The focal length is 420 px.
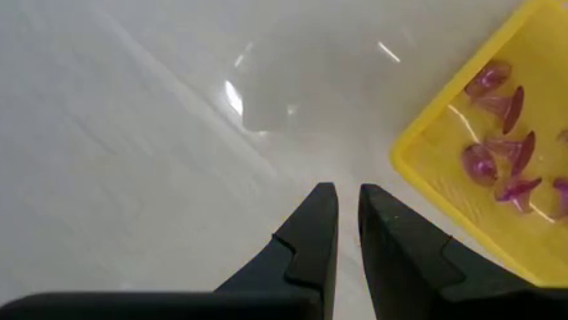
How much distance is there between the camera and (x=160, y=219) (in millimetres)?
239

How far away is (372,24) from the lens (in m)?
0.20

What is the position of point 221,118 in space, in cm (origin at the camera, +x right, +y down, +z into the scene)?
(-3.2, -2.2, 22.0)

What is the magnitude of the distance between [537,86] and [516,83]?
1.1 cm

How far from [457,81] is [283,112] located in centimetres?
9.3

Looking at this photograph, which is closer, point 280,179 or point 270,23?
point 270,23

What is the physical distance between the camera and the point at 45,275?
256mm

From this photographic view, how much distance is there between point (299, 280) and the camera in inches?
2.45

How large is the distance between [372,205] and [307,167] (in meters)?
0.13

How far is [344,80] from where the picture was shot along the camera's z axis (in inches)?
8.17

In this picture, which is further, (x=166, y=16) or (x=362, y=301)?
(x=362, y=301)

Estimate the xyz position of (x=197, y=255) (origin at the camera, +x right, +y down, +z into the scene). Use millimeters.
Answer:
(-48, 53, 242)

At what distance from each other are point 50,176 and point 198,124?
0.09m

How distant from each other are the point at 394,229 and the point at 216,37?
0.16 metres

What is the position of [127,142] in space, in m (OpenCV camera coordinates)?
(-0.083, -0.009, 0.229)

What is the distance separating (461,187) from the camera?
209 mm

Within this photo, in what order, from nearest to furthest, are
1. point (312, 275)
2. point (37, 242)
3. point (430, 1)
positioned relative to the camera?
point (312, 275)
point (430, 1)
point (37, 242)

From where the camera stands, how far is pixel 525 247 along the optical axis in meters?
0.21

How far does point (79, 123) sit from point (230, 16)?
99mm

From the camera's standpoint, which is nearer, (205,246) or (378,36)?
(378,36)

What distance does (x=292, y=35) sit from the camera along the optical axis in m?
0.20

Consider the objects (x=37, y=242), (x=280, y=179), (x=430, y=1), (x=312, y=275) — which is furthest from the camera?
(x=37, y=242)

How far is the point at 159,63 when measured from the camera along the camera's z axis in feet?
0.71
